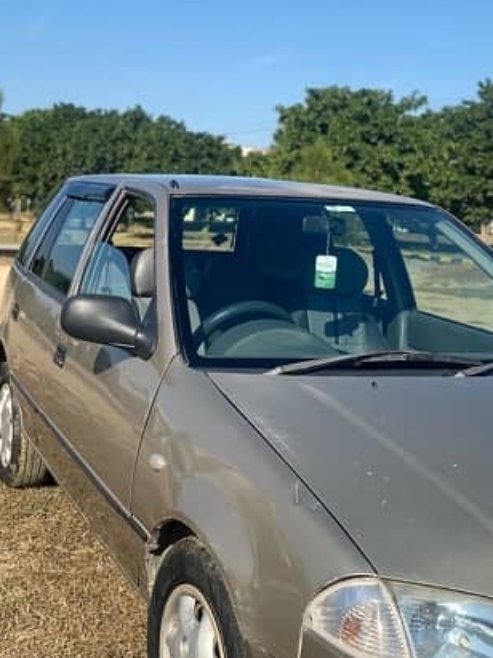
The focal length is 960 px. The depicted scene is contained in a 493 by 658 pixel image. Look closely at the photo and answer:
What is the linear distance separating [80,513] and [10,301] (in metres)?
1.87

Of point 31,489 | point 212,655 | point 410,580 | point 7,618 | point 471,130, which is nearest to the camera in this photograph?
point 410,580

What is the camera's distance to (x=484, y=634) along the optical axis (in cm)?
207

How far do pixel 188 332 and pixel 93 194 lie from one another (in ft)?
5.71

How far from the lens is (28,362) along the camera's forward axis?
4665 millimetres

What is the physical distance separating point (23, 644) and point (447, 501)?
1.93 meters

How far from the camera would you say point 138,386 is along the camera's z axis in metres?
3.16

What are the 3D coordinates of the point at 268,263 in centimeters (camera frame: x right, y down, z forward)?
(8, -26, 372)

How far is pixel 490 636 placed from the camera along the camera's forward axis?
81.6 inches

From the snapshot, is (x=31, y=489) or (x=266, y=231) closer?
(x=266, y=231)

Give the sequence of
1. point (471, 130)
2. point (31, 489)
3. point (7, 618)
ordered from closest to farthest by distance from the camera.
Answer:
point (7, 618)
point (31, 489)
point (471, 130)

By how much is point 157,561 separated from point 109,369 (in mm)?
799

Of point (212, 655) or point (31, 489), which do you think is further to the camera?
point (31, 489)

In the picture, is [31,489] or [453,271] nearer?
[453,271]

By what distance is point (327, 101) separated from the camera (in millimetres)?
68694

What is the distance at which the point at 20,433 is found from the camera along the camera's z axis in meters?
5.03

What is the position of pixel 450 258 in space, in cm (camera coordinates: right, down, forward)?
(84, -29, 402)

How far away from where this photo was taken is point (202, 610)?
2.61m

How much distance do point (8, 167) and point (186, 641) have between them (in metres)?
35.2

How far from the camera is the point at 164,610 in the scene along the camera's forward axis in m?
2.76

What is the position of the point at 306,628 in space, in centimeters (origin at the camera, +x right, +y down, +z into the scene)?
(13, 66, 215)

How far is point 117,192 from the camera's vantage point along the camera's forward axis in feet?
14.0

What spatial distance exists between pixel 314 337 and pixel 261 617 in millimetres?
1282
